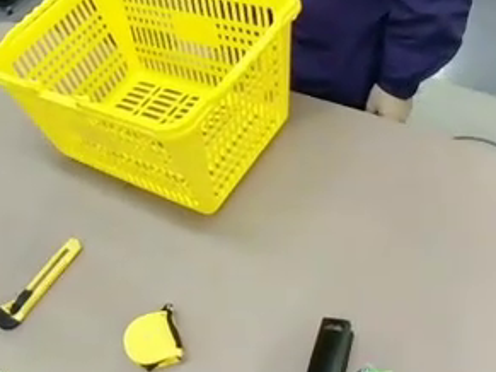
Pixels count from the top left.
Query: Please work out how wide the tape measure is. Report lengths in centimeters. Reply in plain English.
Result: That'd be about 5.8 cm.
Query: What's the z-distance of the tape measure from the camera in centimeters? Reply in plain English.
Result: Maybe 63.6 cm.
